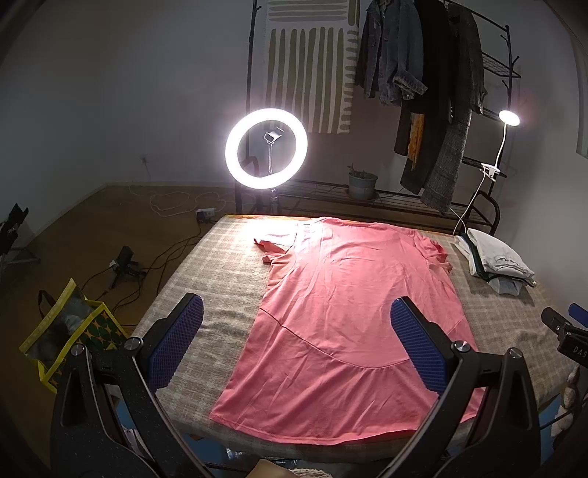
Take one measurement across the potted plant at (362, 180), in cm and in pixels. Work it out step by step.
True size ~ 15.0 cm
Edges: (362, 170), (362, 199)
Size in pixels = 199 - 170 = 29 px
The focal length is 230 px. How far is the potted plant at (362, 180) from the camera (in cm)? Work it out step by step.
Depth = focal length * true size / size in pixels = 230 * 15.0 / 29 = 119.0 cm
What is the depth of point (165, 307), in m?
0.437
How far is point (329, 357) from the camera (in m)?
0.342
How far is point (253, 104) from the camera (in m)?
1.028
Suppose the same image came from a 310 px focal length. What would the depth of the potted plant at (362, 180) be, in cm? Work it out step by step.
Depth = focal length * true size / size in pixels = 310 * 15.0 / 29 = 160.3 cm
